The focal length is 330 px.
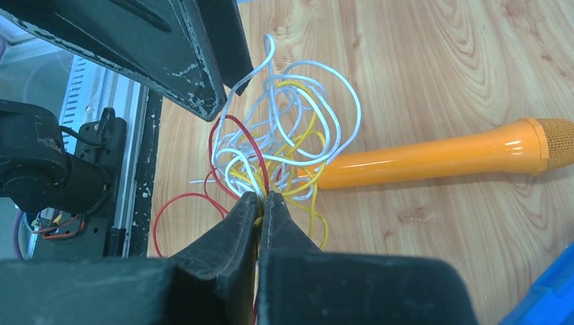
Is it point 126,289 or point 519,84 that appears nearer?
point 126,289

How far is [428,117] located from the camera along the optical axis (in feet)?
1.119

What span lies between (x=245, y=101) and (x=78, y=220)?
0.246 metres

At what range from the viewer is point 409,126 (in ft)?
1.122

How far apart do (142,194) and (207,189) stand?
0.316ft

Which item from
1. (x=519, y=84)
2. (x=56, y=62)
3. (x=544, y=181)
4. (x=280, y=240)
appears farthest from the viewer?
(x=56, y=62)

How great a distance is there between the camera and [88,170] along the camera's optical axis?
14.04 inches

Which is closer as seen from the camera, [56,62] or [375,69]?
[375,69]

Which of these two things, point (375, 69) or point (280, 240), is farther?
point (375, 69)

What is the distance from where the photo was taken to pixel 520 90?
331 mm

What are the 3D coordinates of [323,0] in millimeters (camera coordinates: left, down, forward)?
(-48, -213, 429)

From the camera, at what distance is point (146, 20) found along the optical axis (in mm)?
109

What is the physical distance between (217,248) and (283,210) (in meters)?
0.040

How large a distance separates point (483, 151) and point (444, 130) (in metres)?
0.056

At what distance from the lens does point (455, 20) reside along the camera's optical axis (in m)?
0.375

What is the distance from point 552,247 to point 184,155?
1.214ft

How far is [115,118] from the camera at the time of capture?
0.421 meters

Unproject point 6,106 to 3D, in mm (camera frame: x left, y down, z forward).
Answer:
(254, -51, 279)

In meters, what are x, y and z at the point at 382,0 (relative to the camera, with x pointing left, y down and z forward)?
(-0.119, -0.201, 0.408)

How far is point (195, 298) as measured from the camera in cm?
4.7

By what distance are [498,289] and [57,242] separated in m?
0.461

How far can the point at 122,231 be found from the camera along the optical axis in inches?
14.68

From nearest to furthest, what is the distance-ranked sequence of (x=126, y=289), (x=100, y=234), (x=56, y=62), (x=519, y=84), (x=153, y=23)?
1. (x=126, y=289)
2. (x=153, y=23)
3. (x=519, y=84)
4. (x=100, y=234)
5. (x=56, y=62)
